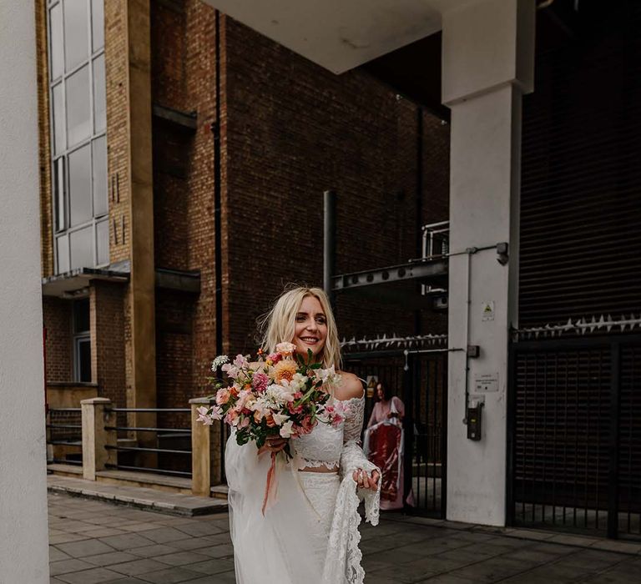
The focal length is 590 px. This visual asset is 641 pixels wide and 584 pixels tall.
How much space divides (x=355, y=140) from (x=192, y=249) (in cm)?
545

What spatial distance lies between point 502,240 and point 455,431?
2.44 m

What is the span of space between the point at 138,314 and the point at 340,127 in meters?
7.12

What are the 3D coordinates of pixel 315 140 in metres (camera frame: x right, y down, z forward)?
(-0.14, -3.83, 14.78)

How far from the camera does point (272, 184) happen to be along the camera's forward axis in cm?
1376

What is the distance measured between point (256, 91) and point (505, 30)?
751 centimetres

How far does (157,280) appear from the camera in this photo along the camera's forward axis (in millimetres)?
12969

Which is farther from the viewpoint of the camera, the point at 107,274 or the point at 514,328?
the point at 107,274

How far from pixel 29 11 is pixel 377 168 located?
14.2m

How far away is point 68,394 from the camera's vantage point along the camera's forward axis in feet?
41.0

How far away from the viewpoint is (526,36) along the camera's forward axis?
7277mm

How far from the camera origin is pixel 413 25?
321 inches

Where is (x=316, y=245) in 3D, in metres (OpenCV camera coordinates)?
(-0.10, -1.18, 14.93)

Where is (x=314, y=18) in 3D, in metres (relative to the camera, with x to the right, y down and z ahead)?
(-0.09, -3.81, 8.16)

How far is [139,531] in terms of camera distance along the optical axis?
6.89 metres

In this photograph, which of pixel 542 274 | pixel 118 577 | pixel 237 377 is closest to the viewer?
pixel 237 377

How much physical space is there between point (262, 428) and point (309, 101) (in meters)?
13.3

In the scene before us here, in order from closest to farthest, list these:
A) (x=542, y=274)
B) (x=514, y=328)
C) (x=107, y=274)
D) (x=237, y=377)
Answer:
1. (x=237, y=377)
2. (x=514, y=328)
3. (x=542, y=274)
4. (x=107, y=274)

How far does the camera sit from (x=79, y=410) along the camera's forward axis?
12.0 meters

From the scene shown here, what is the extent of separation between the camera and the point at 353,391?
10.00 feet

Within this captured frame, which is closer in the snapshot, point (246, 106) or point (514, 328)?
point (514, 328)

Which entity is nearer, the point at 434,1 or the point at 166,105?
the point at 434,1

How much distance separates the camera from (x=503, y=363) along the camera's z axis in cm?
698
